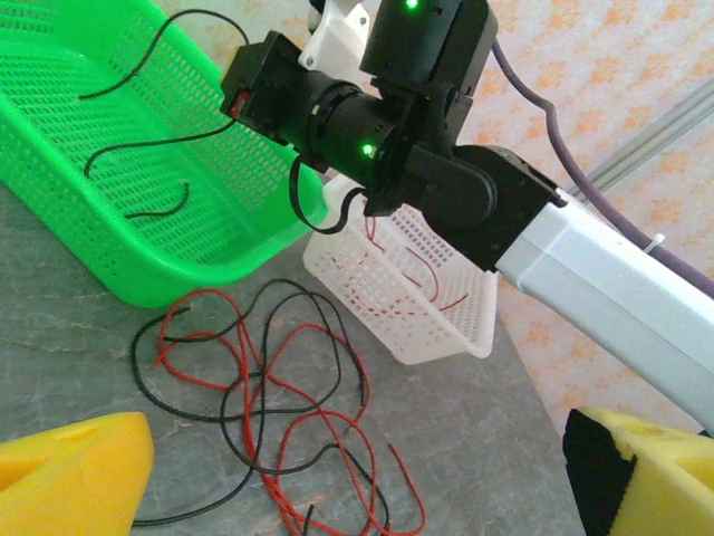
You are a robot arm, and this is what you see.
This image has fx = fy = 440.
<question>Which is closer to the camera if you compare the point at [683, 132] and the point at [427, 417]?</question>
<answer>point at [427, 417]</answer>
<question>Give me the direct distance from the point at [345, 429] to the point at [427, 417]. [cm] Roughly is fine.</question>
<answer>14</answer>
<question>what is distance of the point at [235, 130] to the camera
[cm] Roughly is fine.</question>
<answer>49</answer>
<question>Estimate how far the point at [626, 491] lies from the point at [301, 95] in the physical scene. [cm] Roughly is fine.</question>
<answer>29</answer>
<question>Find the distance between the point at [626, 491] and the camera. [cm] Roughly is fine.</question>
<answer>7</answer>
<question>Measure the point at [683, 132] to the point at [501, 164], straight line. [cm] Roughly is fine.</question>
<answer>79</answer>
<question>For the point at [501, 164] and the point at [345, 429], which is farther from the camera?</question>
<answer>point at [345, 429]</answer>
